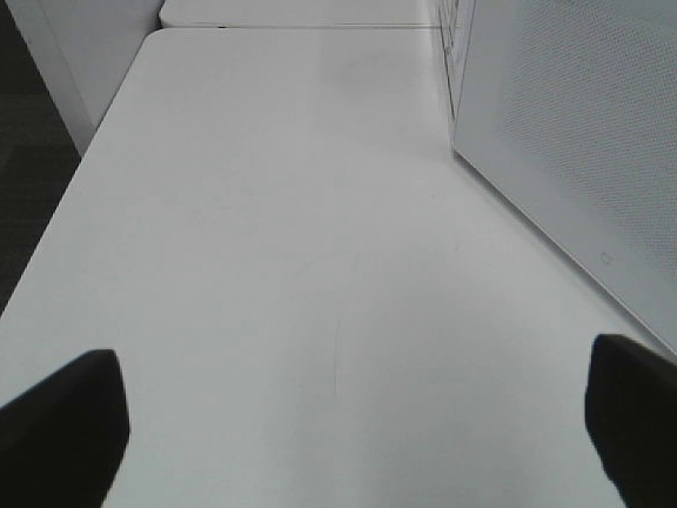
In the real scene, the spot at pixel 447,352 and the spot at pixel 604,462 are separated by 30 cm, point to point.
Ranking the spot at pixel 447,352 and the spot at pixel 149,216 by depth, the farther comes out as the spot at pixel 149,216.
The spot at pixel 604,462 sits 12 cm from the camera.
